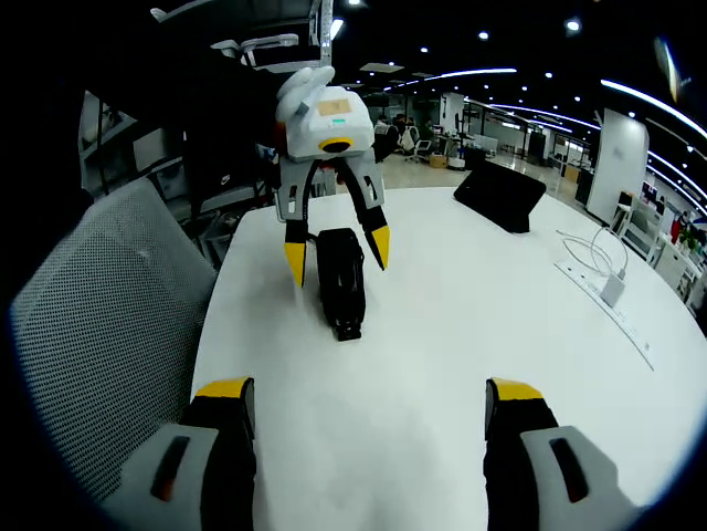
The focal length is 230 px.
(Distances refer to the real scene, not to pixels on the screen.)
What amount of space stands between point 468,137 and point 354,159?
17.519ft

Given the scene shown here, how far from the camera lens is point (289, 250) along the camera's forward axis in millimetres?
231

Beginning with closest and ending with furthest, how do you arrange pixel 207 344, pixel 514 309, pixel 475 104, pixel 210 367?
pixel 210 367 → pixel 207 344 → pixel 514 309 → pixel 475 104

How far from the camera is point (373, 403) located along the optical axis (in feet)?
0.575

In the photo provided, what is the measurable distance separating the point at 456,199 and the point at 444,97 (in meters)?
6.053

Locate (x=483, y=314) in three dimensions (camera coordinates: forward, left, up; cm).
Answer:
(25.1, -14.6, -5.1)

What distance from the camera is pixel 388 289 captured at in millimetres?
294

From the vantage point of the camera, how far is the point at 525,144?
13.867 feet

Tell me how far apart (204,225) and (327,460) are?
1512 millimetres

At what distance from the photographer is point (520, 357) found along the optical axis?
19.6cm

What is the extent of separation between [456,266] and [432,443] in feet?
0.832

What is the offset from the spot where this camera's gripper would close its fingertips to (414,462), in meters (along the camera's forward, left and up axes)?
(0.005, -0.036, -0.081)

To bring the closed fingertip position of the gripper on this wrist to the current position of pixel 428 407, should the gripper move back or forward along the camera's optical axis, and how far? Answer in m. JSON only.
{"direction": "forward", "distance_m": 0.043}

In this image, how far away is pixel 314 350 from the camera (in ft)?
0.728

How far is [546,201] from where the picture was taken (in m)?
0.671

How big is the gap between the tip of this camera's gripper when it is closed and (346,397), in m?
0.073

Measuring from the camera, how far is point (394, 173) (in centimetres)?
371.1

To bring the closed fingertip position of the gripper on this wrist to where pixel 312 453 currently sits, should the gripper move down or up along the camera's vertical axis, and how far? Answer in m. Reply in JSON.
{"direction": "down", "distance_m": 0.077}

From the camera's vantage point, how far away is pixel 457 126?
4.308 m

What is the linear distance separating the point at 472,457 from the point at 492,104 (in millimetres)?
7054

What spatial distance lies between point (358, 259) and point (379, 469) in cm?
18.7

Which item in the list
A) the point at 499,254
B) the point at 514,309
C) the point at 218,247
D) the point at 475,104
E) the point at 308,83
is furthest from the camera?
the point at 475,104

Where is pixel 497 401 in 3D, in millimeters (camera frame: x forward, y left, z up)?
(79, -60, -57)

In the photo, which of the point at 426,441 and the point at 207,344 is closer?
the point at 426,441

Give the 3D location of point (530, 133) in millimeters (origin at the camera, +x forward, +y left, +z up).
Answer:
(4021, -4327, 3550)

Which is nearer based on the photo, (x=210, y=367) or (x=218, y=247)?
(x=210, y=367)

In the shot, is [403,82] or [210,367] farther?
[403,82]
